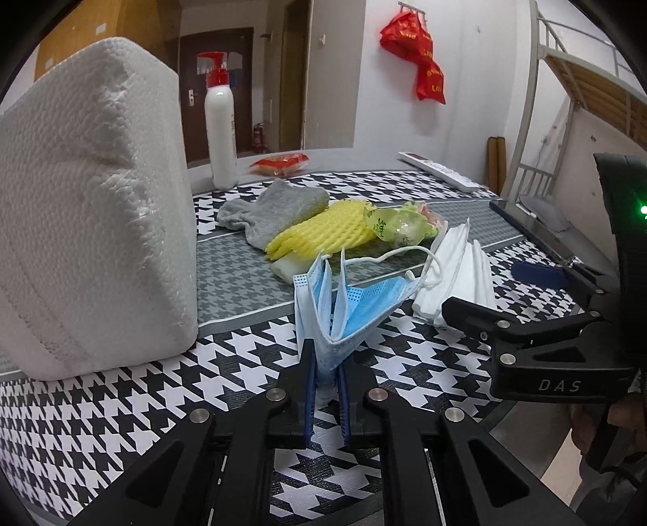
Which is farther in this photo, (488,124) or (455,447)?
(488,124)

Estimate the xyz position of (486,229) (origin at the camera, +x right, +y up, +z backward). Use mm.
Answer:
(210, 68, -271)

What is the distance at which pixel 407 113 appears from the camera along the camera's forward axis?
47.00 inches

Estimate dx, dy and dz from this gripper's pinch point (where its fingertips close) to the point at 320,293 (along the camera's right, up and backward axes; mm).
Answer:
(-2, 28, -4)

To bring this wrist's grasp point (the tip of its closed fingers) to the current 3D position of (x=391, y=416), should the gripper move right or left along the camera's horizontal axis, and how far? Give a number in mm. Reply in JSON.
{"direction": "right", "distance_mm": 20}

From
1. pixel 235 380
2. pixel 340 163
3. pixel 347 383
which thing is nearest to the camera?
pixel 347 383

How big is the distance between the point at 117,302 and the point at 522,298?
0.974 feet

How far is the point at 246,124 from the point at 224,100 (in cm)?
361.1

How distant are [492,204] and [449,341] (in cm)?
30.5

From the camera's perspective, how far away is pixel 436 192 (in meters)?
0.345

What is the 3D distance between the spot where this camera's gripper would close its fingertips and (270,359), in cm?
3.2

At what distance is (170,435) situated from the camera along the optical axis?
0.169 feet

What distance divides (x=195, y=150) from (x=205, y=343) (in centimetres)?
385.7

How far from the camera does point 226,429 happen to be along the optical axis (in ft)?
0.205

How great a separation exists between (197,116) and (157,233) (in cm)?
381.8

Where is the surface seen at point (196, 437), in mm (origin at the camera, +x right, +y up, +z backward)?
(-36, -44, -53)

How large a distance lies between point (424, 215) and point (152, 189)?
20.4 centimetres

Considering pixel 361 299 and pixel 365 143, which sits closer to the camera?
pixel 361 299

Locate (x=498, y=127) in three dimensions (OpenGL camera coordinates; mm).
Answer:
(1535, 1361, -1483)

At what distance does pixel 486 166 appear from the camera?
1.741 metres

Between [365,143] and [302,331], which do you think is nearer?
[302,331]

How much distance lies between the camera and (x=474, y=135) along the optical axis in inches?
57.87

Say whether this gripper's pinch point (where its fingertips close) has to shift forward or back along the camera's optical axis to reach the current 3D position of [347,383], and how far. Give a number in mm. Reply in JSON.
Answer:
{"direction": "back", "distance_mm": 45}

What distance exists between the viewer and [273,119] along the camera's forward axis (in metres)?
2.505

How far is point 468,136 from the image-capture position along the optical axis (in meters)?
1.456

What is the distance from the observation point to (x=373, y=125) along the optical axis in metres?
1.196

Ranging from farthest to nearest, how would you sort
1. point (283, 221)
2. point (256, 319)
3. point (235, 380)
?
point (283, 221), point (256, 319), point (235, 380)
